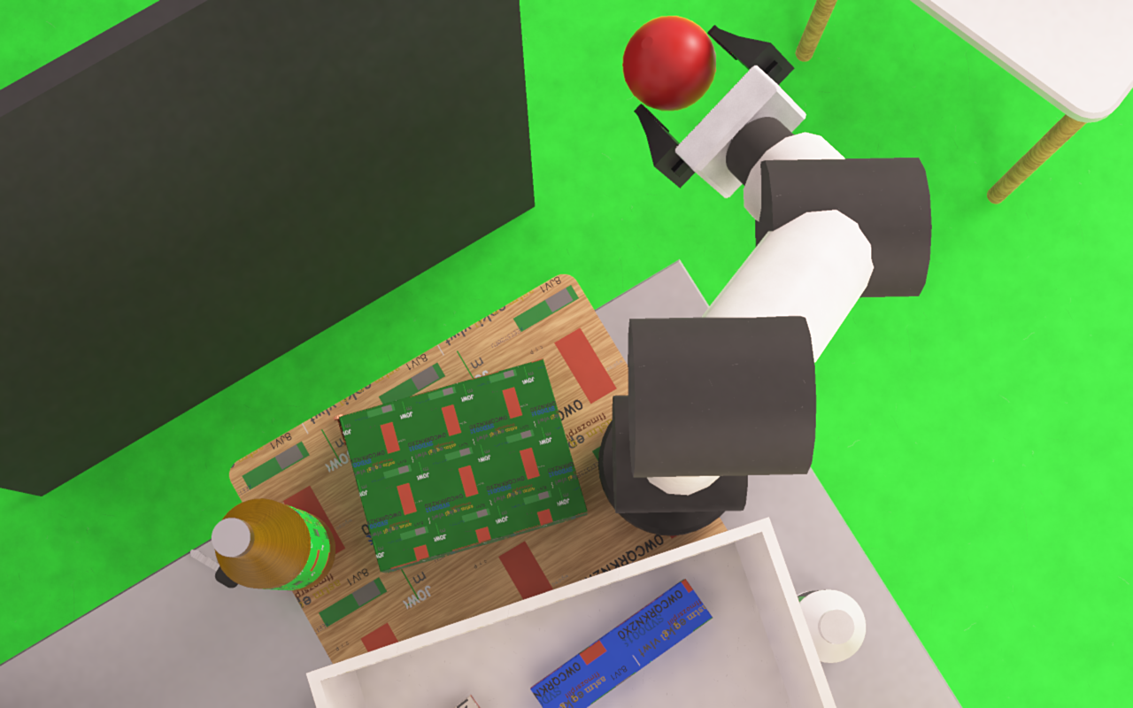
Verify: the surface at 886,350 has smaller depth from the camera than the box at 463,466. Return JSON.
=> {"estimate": false}
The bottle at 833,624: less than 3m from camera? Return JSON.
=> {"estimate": true}
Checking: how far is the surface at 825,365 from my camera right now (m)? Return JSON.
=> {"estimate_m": 2.47}
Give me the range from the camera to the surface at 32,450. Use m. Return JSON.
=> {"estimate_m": 2.18}
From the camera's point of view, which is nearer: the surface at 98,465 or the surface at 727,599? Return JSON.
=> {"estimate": "surface at 727,599"}
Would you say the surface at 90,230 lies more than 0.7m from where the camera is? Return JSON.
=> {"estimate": true}
